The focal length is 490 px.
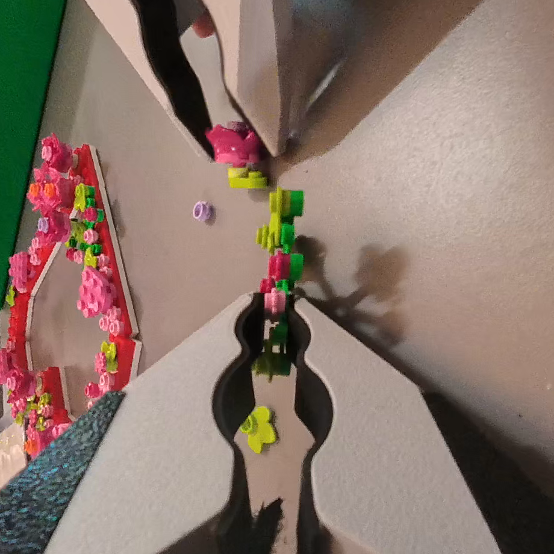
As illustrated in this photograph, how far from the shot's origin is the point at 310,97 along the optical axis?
0.545 feet

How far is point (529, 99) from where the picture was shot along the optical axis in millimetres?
113

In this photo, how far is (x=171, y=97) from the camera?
0.167 m

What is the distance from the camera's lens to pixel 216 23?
143 millimetres

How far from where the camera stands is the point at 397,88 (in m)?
0.141

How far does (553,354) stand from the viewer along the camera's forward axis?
9.9 centimetres

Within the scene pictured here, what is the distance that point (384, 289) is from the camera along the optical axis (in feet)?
0.431

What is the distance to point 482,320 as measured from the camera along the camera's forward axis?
0.363ft
